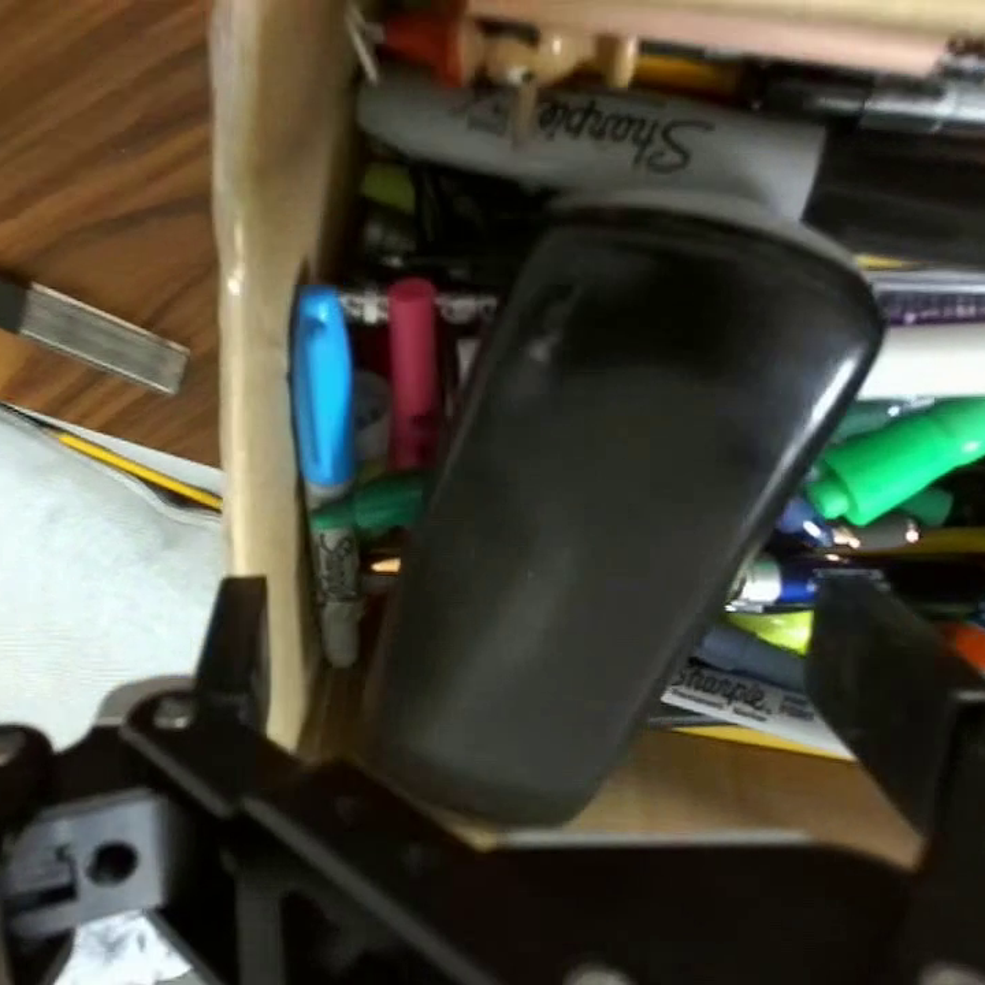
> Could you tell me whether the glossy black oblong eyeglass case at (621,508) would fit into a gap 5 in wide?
Yes.
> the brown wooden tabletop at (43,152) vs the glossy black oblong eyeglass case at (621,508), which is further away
The brown wooden tabletop is more distant.
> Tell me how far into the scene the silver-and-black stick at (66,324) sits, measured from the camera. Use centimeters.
That's 27.8 cm.
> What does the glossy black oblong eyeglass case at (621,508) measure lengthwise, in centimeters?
Approximately 13.3 cm.
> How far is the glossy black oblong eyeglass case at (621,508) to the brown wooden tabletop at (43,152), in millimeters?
I'd say 173 mm.
